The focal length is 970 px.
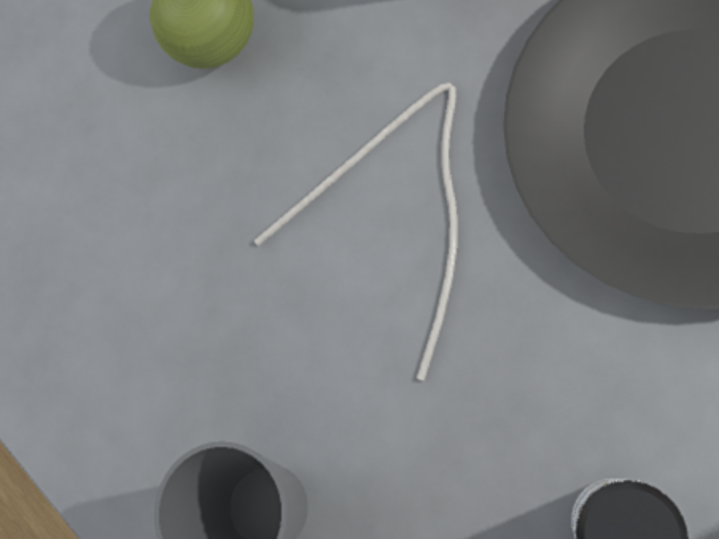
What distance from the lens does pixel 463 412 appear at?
0.641 m

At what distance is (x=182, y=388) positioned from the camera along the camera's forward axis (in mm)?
681

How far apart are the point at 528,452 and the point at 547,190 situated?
0.559 feet

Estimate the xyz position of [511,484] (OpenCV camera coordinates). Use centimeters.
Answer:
(9.6, 13.6, 62.6)

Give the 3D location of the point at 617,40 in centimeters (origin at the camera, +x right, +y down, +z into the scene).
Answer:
(17.7, -15.7, 66.3)

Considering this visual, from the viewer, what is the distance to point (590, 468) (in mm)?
619

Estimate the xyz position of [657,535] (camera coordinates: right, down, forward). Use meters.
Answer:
(0.144, 0.128, 0.479)

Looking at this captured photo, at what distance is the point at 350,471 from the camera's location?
64.7 centimetres

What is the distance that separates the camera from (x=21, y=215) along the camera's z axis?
733mm

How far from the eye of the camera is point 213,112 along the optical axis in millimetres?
719

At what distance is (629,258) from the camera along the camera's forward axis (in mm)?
625

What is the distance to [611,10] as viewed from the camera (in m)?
0.661

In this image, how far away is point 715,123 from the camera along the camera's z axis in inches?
25.30
